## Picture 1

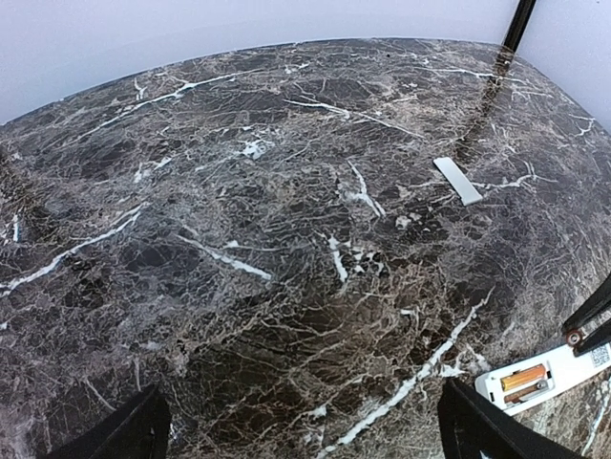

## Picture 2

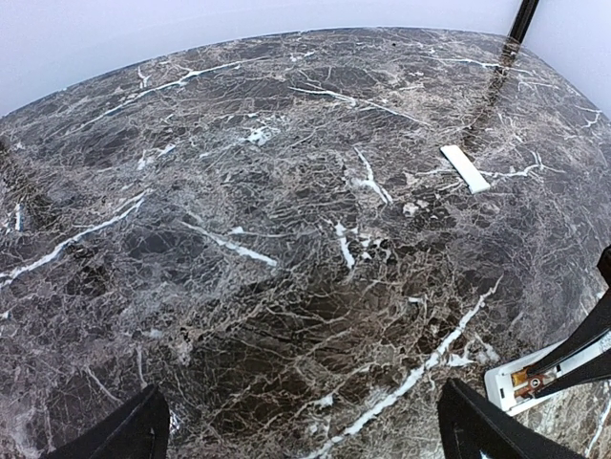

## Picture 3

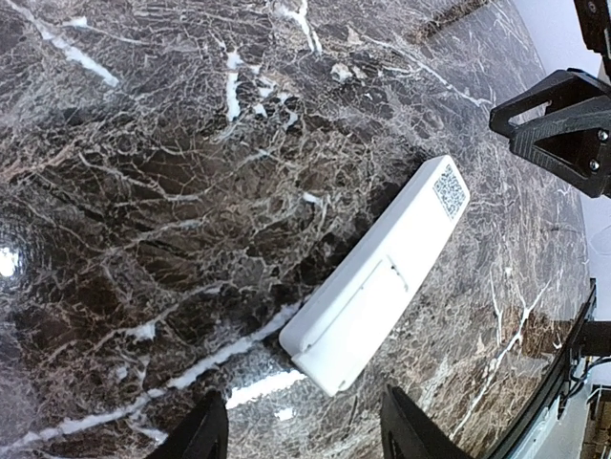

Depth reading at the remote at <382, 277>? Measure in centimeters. 14.4
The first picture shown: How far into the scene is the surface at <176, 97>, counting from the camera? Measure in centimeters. 37.2
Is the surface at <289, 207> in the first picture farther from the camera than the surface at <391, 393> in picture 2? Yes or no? Yes
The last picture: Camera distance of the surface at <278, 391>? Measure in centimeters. 13.6
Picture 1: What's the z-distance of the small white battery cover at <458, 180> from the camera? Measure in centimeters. 30.5
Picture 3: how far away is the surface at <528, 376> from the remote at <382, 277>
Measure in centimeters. 29.0
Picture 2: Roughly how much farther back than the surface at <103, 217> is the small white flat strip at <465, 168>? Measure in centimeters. 4.6
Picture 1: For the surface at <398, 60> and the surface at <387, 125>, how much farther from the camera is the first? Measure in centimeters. 11.1
